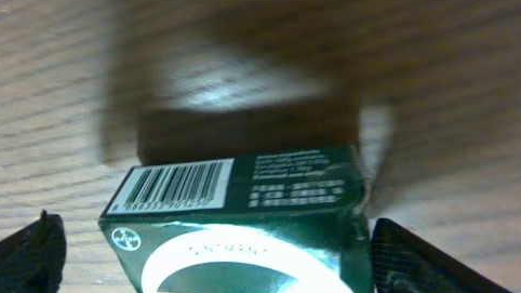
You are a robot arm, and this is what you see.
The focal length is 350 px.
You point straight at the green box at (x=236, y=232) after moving 0.4 centimeters to the right and 1.6 centimeters up.
